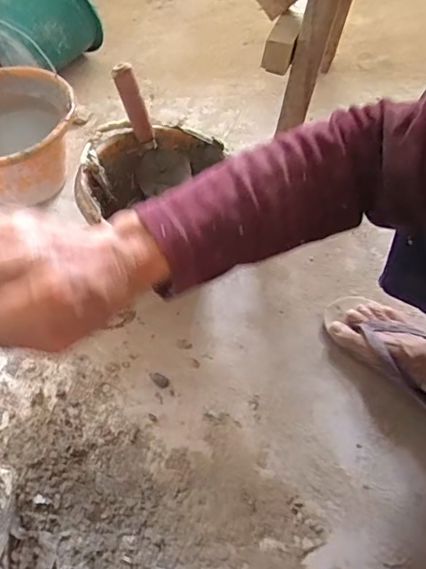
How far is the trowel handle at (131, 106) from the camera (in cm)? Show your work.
Endpoints: (119, 64), (149, 149)
Real size ≈ 13.7 cm
Size in the image = sqrt((149 - 119)^2 + (149 - 64)^2) = 90 px
Focal length ≈ 460 px
Distance from the camera = focal length * real size / size in the image = 460 * 13.7 / 90 = 70.0 cm
